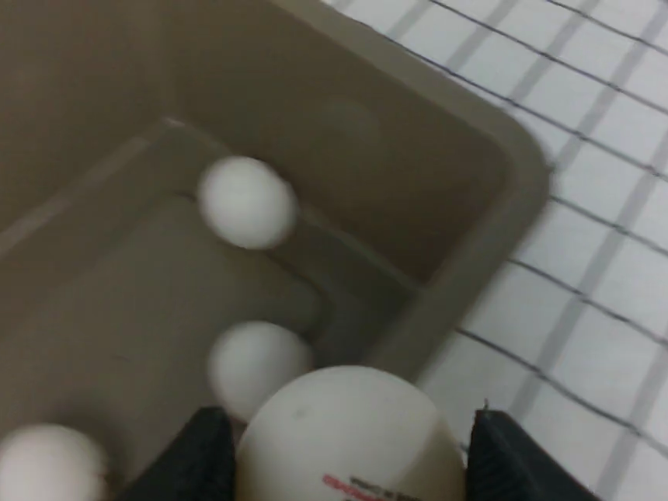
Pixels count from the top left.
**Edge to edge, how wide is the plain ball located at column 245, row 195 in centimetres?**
I'd estimate 4.7 cm.

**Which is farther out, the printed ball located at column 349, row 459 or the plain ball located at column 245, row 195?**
Farther: the plain ball

